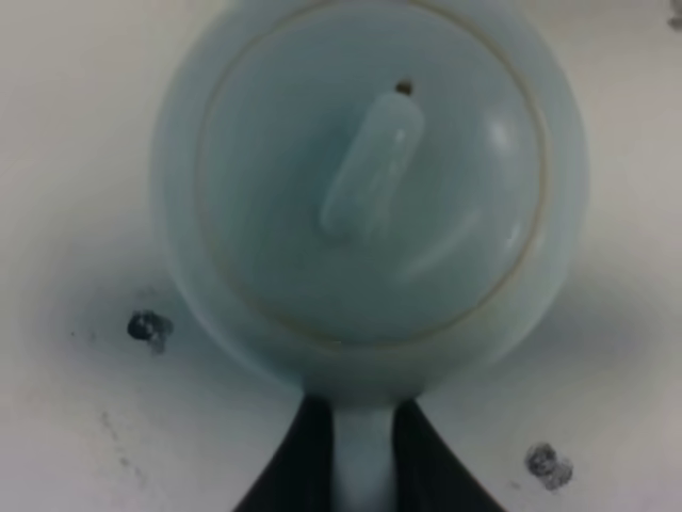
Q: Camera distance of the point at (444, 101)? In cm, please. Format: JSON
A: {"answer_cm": 14.9}
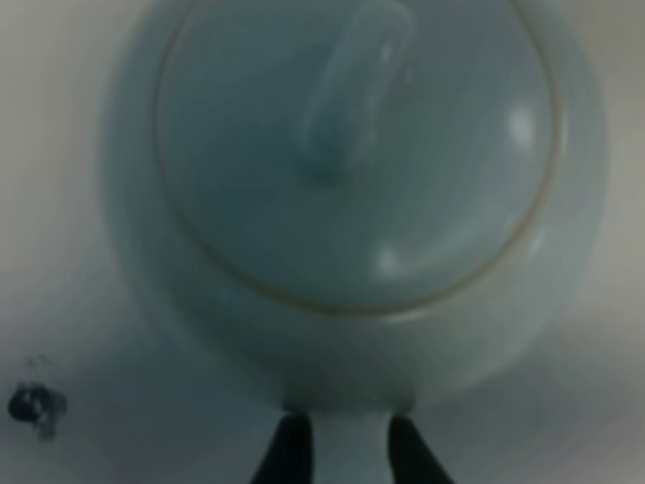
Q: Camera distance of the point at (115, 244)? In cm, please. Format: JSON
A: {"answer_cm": 16.7}
